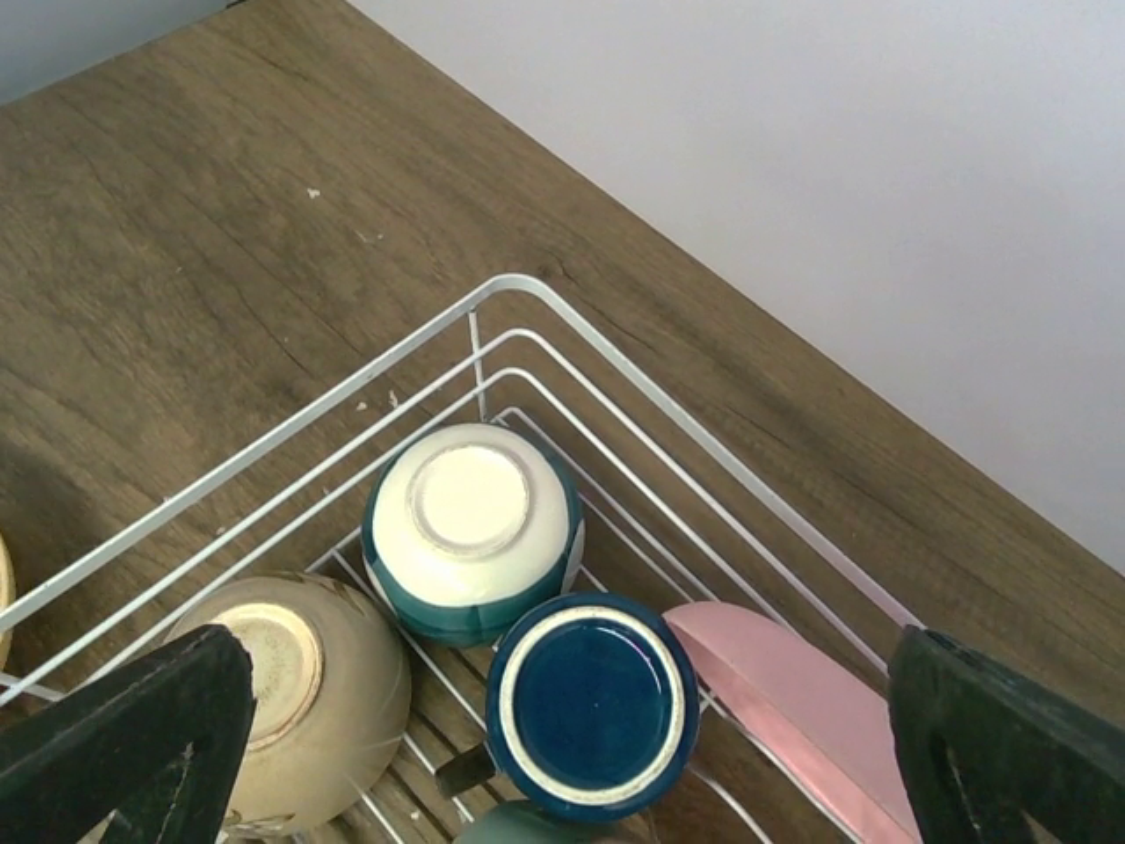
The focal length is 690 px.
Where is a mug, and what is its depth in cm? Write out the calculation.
Pixel: (591, 702)
Edges: (543, 806), (641, 607)
Size in pixels = √((641 − 543)² + (806 − 607)²) = 222 px
Real size ≈ 8.0 cm
Distance from the camera = focal length × real size ÷ size in pixels = 690 × 8.0 ÷ 222 = 24.9 cm
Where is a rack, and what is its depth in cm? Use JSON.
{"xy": [545, 378], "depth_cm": 44.6}
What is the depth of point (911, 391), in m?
0.451
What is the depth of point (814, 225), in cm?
42.1
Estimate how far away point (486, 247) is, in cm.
49.0
